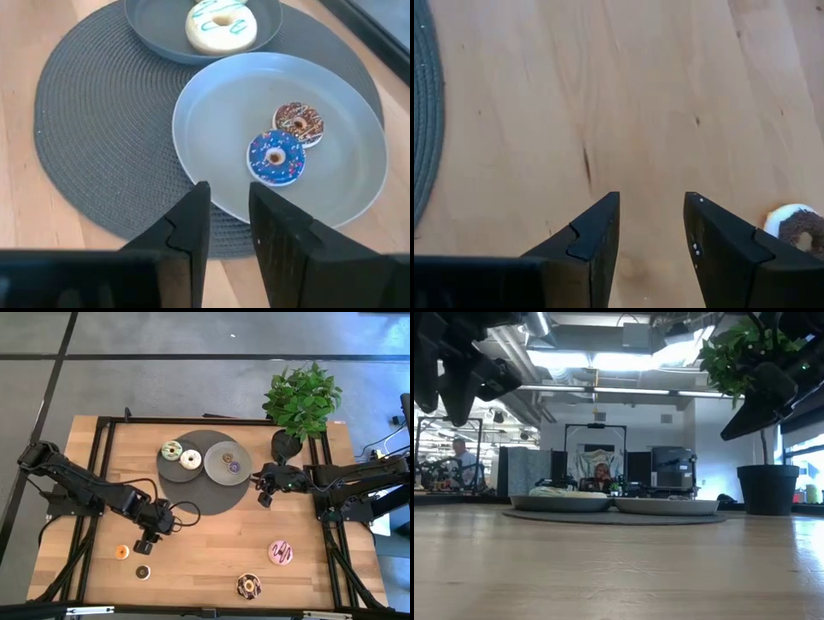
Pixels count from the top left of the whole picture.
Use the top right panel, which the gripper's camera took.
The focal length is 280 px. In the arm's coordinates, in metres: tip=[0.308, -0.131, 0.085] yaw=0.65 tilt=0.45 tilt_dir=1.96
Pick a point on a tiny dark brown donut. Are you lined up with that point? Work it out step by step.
Tiny dark brown donut: at (799, 231)
Where the gripper would land: (621, 194)
Offset right in the image ≈ 0.126 m
Offset up in the image ≈ -0.027 m
Image right, in the arm's axes = (cos(yaw), sin(yaw)) = (cos(0.65), sin(0.65)) = (0.796, 0.605)
Image up, in the arm's axes = (-sin(yaw), cos(yaw)) = (-0.605, 0.796)
Move = offset right · image right + offset up · image up = 0.126 · (0.796, 0.605) + (-0.027) · (-0.605, 0.796) = (0.117, 0.055) m
New position = tip + move = (0.308, -0.131) + (0.117, 0.055) = (0.425, -0.076) m
Length of the move = √(0.117² + 0.055²) = 0.129 m
Lined up (within 0.02 m)? 0.129 ≥ 0.02, so no
